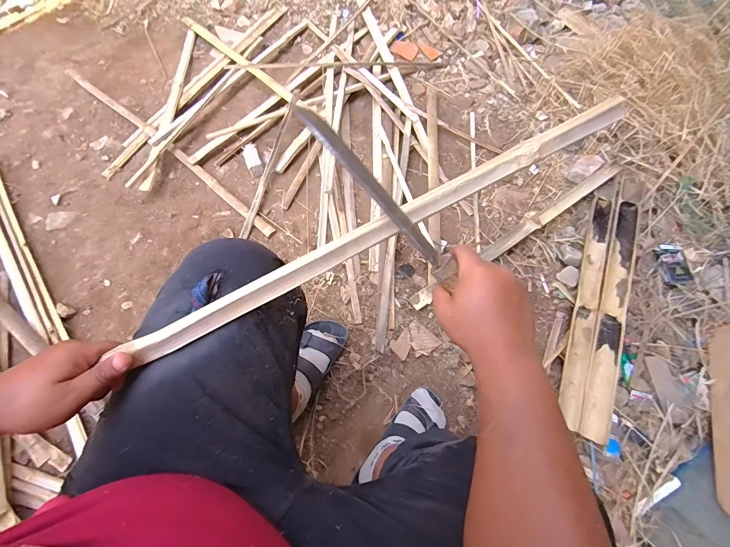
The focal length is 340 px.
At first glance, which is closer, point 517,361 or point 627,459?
point 517,361

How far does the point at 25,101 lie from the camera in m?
1.144

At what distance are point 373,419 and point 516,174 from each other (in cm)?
84.7

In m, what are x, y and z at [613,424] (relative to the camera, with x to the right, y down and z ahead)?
(0.547, 0.332, 0.757)

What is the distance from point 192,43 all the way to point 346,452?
143.4 centimetres

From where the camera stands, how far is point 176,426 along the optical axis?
36.6cm

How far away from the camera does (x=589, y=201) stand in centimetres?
99.6

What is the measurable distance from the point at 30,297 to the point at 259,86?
870 mm

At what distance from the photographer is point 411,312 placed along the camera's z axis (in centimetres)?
86.0

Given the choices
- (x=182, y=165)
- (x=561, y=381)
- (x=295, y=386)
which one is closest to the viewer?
(x=295, y=386)

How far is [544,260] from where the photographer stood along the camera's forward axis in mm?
942

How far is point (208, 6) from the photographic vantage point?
1.325m

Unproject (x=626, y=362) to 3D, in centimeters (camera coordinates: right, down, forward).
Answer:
(61.5, 21.1, 81.2)

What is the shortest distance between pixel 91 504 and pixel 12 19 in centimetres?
188.1

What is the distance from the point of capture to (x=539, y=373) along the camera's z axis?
291 millimetres

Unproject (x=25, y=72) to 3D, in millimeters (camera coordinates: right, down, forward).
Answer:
(-1170, -694, 1188)

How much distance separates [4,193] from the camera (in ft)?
3.094

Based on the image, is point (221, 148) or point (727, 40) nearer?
point (221, 148)

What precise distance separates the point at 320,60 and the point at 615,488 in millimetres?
1433

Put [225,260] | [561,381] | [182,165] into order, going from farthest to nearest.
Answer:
[182,165] → [561,381] → [225,260]

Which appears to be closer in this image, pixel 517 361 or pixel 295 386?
pixel 517 361

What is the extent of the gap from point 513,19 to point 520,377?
4.933 feet

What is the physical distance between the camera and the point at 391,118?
3.633 feet
